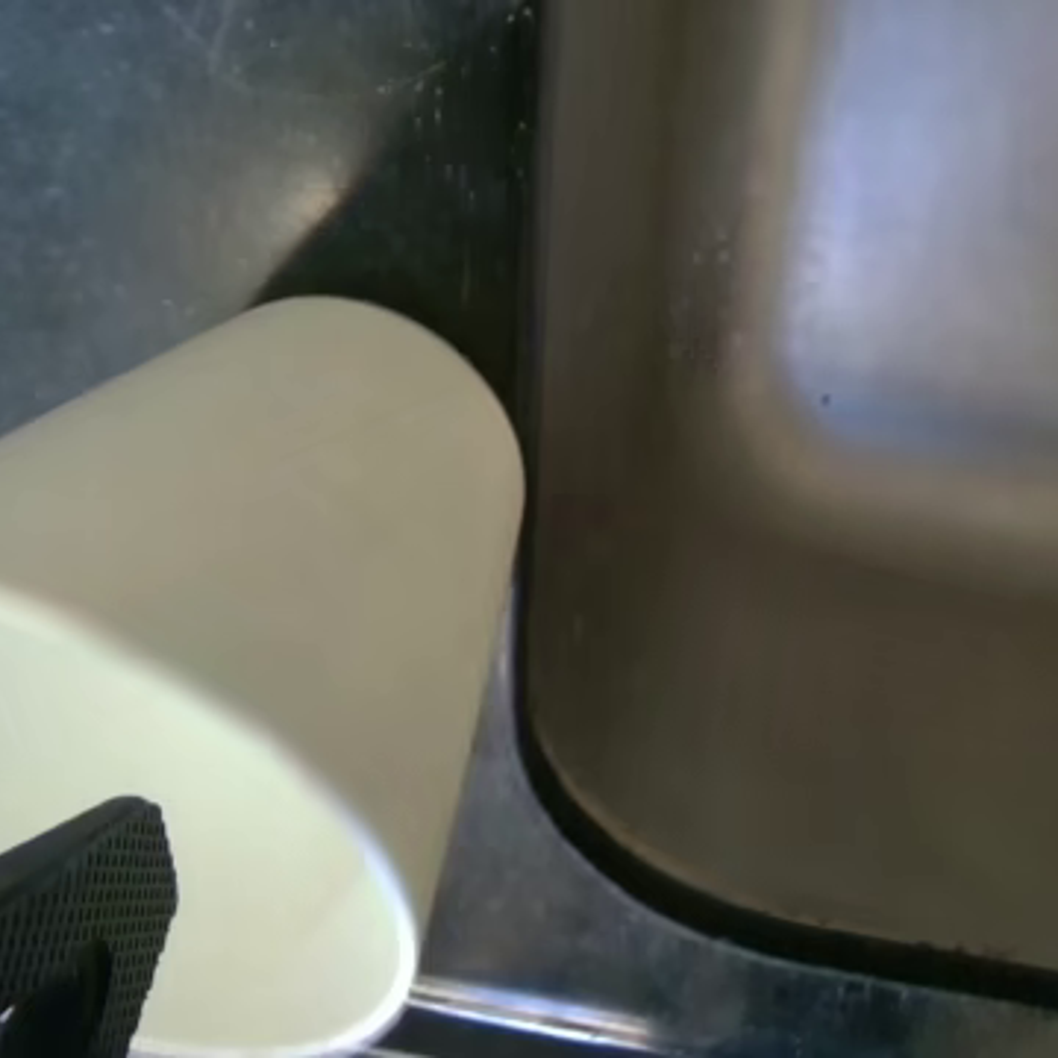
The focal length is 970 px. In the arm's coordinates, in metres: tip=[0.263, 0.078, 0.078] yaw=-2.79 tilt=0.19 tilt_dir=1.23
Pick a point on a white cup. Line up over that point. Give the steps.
White cup: pixel (298, 527)
Going straight down, the gripper lands at: (753, 178)
Offset right in the image ≈ -0.039 m
Offset up in the image ≈ 0.025 m, after correcting for the viewing angle (in raw pixels, the point is below the landing spot)
Image right, in the arm's axes = (cos(yaw), sin(yaw)) = (cos(-2.79), sin(-2.79)) = (-0.939, -0.344)
Image up, in the arm's axes = (-sin(yaw), cos(yaw)) = (0.344, -0.939)
Move = offset right × image right + offset up × image up = -0.039 × (-0.939, -0.344) + 0.025 × (0.344, -0.939) = (0.045, -0.010) m
Goal = tip + move = (0.263, 0.078) + (0.045, -0.010) = (0.308, 0.068) m
Length of the move = √(0.045² + (-0.010)²) = 0.046 m
Lined up before moving (within 0.02 m)? 0.046 ≥ 0.02, so no
